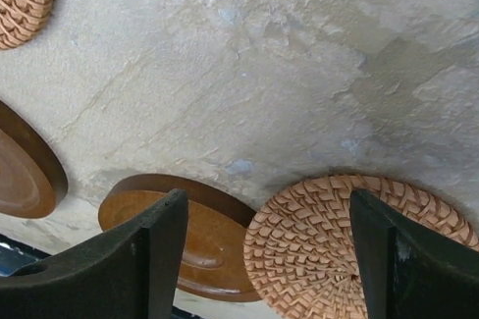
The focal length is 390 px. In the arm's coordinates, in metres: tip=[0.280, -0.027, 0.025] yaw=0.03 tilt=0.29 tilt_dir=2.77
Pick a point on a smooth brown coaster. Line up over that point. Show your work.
Smooth brown coaster: pixel (204, 247)
Going straight down, the gripper lands at: (279, 166)
Offset right in the picture ≈ -0.040 m
Offset up in the picture ≈ -0.072 m
Picture right, in the arm's axes = (cos(yaw), sin(yaw)) = (cos(0.03), sin(0.03)) = (1.000, 0.030)
Picture up, in the arm's axes = (-sin(yaw), cos(yaw)) = (-0.030, 1.000)
Move = offset right × picture right + offset up × picture up = -0.040 × (1.000, 0.030) + (-0.072) × (-0.030, 1.000) = (-0.038, -0.073) m
Goal = tip + move = (0.280, -0.027) + (-0.038, -0.073) = (0.242, -0.100) m
Distance to move = √((-0.038)² + (-0.073)²) = 0.082 m
Lined up before the move (within 0.02 m)? 0.082 ≥ 0.02, so no
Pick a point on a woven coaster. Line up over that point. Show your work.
Woven coaster: pixel (344, 259)
Going straight down, the gripper lands at: (279, 166)
Offset right in the picture ≈ 0.034 m
Offset up in the picture ≈ -0.041 m
Picture right, in the arm's axes = (cos(yaw), sin(yaw)) = (cos(0.03), sin(0.03)) = (1.000, 0.030)
Picture up, in the arm's axes = (-sin(yaw), cos(yaw)) = (-0.030, 1.000)
Move = offset right × picture right + offset up × picture up = 0.034 × (1.000, 0.030) + (-0.041) × (-0.030, 1.000) = (0.035, -0.040) m
Goal = tip + move = (0.280, -0.027) + (0.035, -0.040) = (0.315, -0.067) m
Distance to move = √(0.035² + (-0.040)²) = 0.053 m
Lined up before the move (within 0.02 m)? 0.053 ≥ 0.02, so no
